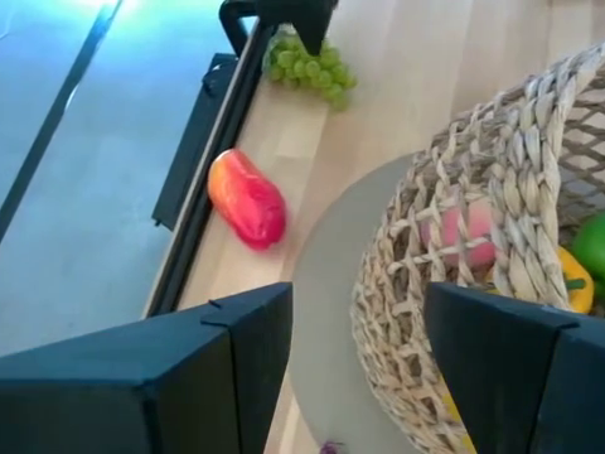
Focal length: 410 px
**Question:** Work out how far the surface at x=386, y=252 is from the camera's viewpoint. I need it in cm. Roughly is fine. Use a full sentence.
**Answer:** The surface at x=386, y=252 is at a depth of 27 centimeters.

**Question:** Let me check the distance from the surface at x=354, y=48 to the surface at x=386, y=252. I need it in cm. Roughly is fine. Use a full sentence.
**Answer:** In the real scene, the surface at x=354, y=48 and the surface at x=386, y=252 are separated by 35 centimeters, point to point.

**Question:** how much farther is the surface at x=508, y=73 compared to the surface at x=553, y=180
I need it in cm. Roughly is fine. Use a full sentence.
**Answer:** Compared with the surface at x=553, y=180, the surface at x=508, y=73 is farther from the lens by 29 centimeters.

**Question:** From where the camera stands, is the surface at x=590, y=285 or the surface at x=354, y=48 closer? Use a full sentence.
**Answer:** In this photo, of the surface at x=590, y=285 and the surface at x=354, y=48, the one closer to the camera is the surface at x=590, y=285.

**Question:** Tell me which of the surface at x=149, y=78 and the surface at x=231, y=174 is more distant from the lens. Use a full sentence.
**Answer:** Of the surface at x=149, y=78 and the surface at x=231, y=174, the one with the larger depth is the surface at x=149, y=78.

**Question:** Quick check: how far is the surface at x=149, y=78 from the surface at x=590, y=285, in cm? Roughly is fine. Use a full sentence.
**Answer:** The Euclidean distance from the surface at x=149, y=78 to the surface at x=590, y=285 measures 165 centimeters.

**Question:** how far apart the surface at x=231, y=174 and the surface at x=553, y=180
I need it in cm. Roughly is fine. Use a full sentence.
**Answer:** Between the surface at x=231, y=174 and the surface at x=553, y=180, the distance is 32 centimeters.

